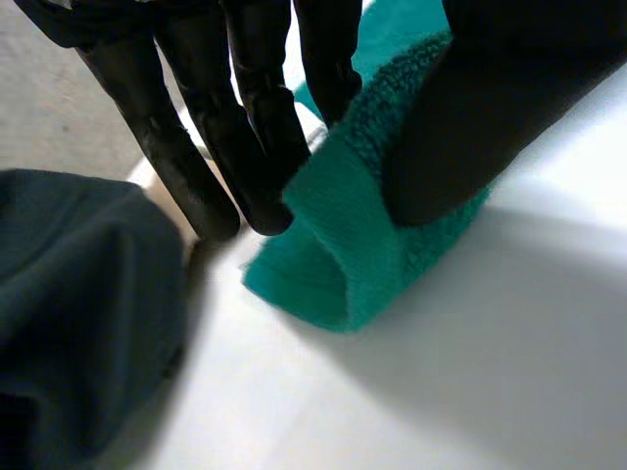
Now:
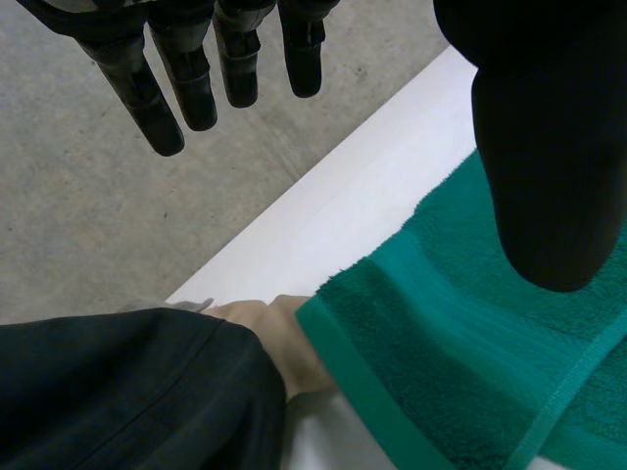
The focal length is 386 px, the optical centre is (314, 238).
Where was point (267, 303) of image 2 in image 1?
hidden
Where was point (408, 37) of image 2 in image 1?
out of view
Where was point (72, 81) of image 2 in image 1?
out of view
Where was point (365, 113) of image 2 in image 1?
out of view
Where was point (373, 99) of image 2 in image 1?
out of view
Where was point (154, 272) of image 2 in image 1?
hidden
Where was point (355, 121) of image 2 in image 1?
out of view
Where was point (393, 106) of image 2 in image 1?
out of view
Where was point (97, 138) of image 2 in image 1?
out of view
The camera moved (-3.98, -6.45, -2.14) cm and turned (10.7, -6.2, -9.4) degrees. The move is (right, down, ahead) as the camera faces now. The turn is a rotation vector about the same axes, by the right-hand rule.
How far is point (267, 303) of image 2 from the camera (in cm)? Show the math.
In image 1: hidden, so can't triangulate
Depth by eye ~ 40.7 cm
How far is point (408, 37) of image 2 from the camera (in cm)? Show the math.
In image 1: out of view, so can't triangulate
Depth by eye ~ 71.8 cm
